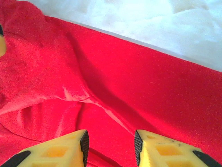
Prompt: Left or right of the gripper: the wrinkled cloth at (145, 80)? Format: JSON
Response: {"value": "right"}

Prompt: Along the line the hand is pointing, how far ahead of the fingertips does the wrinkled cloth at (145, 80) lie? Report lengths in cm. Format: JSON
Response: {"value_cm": 7.0}

